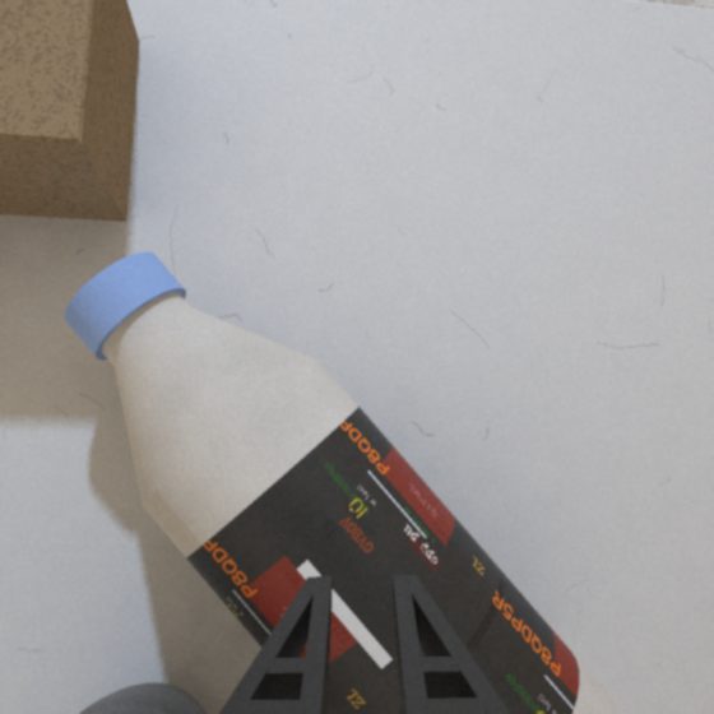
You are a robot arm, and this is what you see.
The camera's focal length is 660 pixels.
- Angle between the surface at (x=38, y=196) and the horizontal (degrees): 90
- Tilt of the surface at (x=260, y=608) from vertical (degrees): 44
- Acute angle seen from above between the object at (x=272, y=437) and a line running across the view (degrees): 49
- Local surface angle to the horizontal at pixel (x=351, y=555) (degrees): 5
